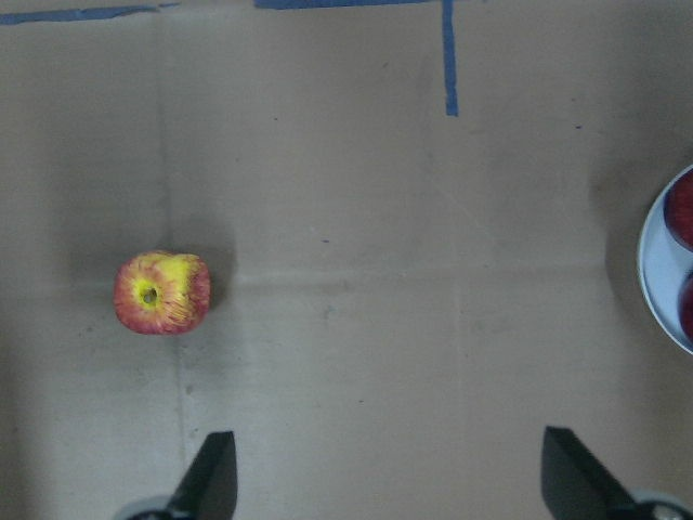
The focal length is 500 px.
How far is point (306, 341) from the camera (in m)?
0.427
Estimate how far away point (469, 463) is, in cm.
42.9
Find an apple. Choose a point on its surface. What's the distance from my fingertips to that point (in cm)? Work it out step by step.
Where the fingertips would meet: at (386, 442), depth ≈ 16.0 cm
Apple: at (162, 286), depth ≈ 36.6 cm
Forward = object depth - fingertip depth = 36.6 - 16.0 = 20.6 cm
Right of the fingertips ≈ -14.7 cm
Down from the fingertips ≈ -4.0 cm
Total distance = √(forward² + right² + down²) = √(20.6² + (-14.7)² + (-4.0)²) = 25.6 cm
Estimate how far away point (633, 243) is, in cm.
42.5
